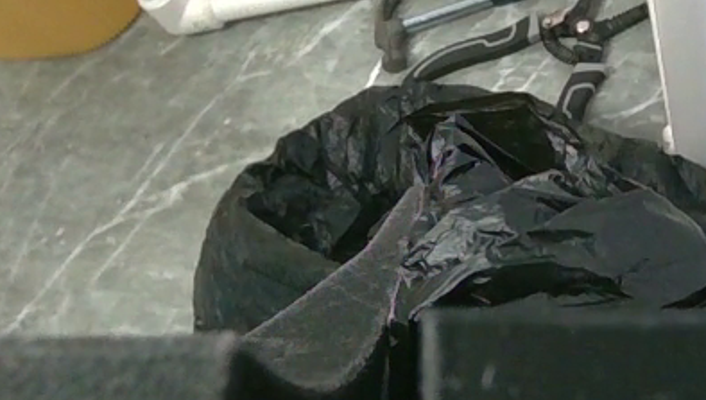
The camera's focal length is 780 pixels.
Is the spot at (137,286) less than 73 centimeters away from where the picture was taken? Yes.
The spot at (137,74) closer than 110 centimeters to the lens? Yes.
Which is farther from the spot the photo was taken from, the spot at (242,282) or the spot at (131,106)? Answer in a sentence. Of the spot at (242,282) and the spot at (131,106), the one with the larger depth is the spot at (131,106).
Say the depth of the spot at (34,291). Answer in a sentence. Along the camera's viewing axis, the spot at (34,291) is 59.1 centimeters out.
